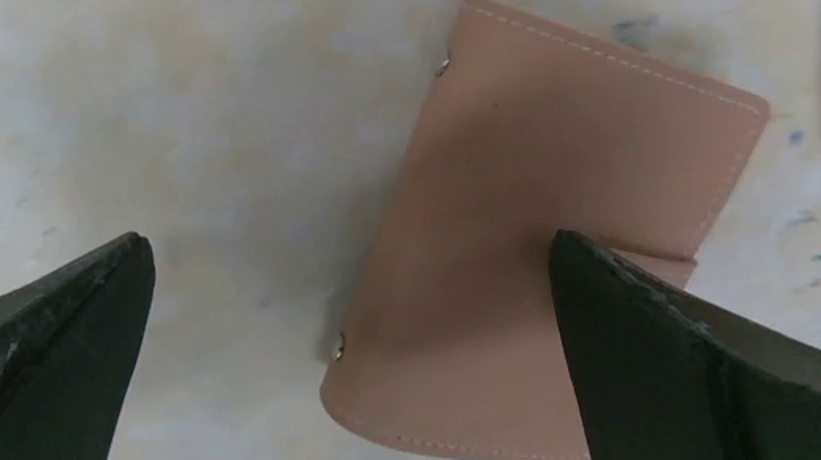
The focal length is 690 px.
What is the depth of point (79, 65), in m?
0.144
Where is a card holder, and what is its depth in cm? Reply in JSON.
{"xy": [579, 138], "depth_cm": 14.7}
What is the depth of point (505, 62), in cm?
14.1
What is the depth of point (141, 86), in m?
0.148
